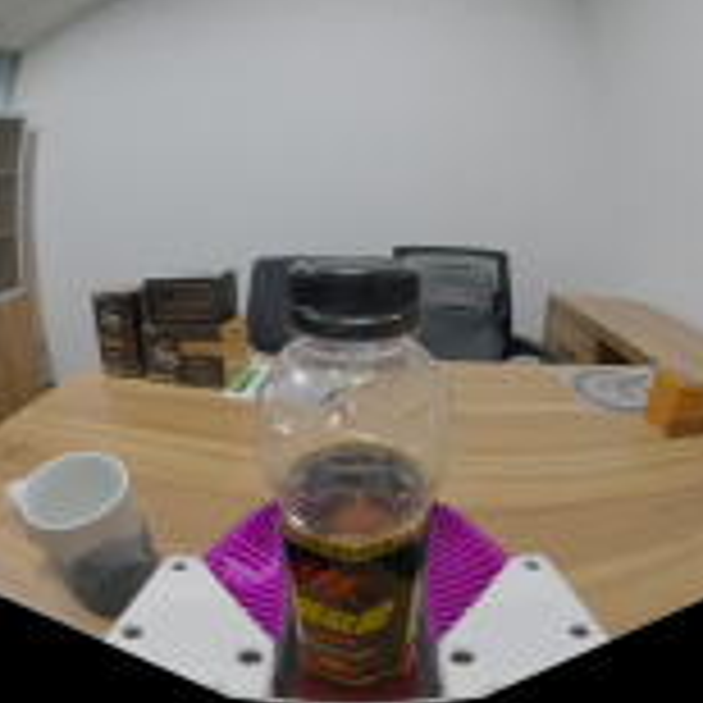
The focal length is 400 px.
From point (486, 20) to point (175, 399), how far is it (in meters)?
1.966

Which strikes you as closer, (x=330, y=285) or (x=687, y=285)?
(x=330, y=285)

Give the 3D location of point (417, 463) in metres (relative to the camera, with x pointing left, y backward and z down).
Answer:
(-0.016, -0.096, 0.028)

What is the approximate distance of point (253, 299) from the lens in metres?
1.524

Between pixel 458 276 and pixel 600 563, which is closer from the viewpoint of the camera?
pixel 600 563

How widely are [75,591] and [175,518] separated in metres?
0.132

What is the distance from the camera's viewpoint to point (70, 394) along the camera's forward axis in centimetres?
53.2

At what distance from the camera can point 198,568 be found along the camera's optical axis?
3.51 inches

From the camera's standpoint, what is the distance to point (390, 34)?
4.427 ft

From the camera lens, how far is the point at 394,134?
1.520m

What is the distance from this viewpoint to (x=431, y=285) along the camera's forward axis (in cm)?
124.3

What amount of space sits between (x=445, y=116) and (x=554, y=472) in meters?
1.596

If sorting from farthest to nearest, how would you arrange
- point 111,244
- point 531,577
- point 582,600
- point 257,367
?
point 111,244 → point 257,367 → point 582,600 → point 531,577

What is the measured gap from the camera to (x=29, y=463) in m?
0.346

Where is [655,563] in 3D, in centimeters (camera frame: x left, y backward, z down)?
(-25.4, -22.0, 18.0)

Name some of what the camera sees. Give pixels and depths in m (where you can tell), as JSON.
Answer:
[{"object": "small brown box", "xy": [687, 403], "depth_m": 0.381}, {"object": "wooden table", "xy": [577, 454], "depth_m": 0.395}, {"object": "clear bottle", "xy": [349, 481]}, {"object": "white mug", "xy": [84, 527], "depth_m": 0.175}, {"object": "black office chair", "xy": [440, 299], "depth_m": 1.238}, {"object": "dark label", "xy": [349, 609], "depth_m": 0.110}]

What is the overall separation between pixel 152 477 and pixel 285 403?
0.346 metres

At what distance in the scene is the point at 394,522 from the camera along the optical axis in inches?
3.89
